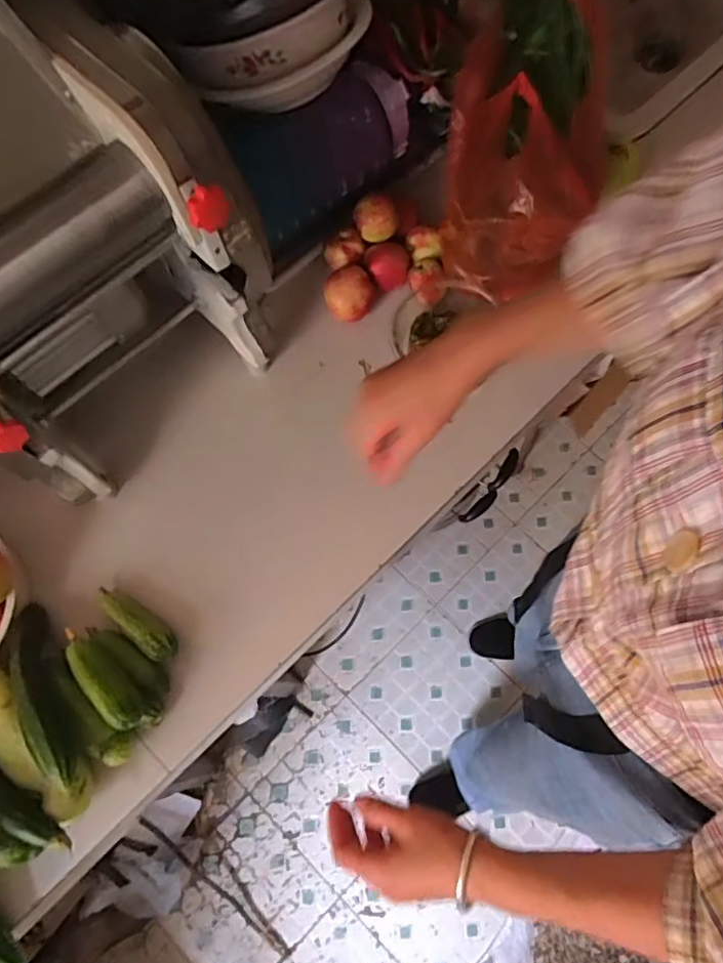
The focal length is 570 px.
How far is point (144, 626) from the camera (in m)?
0.604
